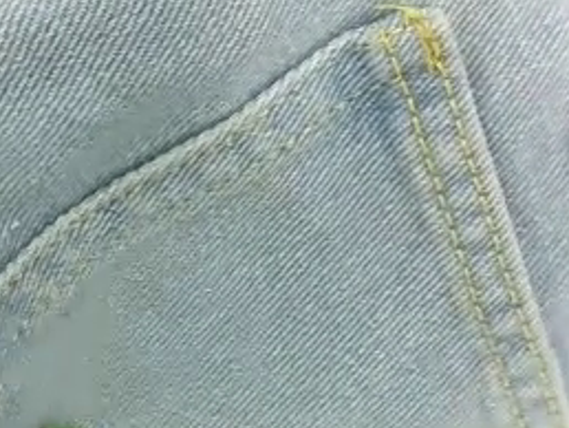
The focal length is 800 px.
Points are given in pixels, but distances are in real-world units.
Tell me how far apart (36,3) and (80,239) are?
0.125 ft

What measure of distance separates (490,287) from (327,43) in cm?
5.4

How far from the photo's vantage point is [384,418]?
15.0cm

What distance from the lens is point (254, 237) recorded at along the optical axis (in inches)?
5.24

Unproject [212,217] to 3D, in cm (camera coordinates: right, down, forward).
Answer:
(-1.2, 0.1, 13.0)

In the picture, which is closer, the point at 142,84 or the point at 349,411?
the point at 142,84

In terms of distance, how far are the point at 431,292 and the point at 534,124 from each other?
36 millimetres

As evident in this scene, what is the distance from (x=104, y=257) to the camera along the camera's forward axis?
0.126m

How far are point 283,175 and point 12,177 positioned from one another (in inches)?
1.72

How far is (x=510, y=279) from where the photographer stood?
0.145 metres

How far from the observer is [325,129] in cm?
13.0

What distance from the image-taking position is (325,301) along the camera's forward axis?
0.457ft

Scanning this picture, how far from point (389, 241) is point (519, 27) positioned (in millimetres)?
44

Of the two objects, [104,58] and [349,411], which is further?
[349,411]

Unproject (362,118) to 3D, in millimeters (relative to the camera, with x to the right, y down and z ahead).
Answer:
(13, -16, 130)

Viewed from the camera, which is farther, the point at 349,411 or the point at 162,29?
the point at 349,411

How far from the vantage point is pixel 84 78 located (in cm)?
11.6

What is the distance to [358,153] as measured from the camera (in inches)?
5.21

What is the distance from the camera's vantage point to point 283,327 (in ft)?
0.457

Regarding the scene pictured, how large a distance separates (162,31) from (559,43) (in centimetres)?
7.1

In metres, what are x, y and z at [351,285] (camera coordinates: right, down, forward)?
(0.012, 0.012, 0.139)
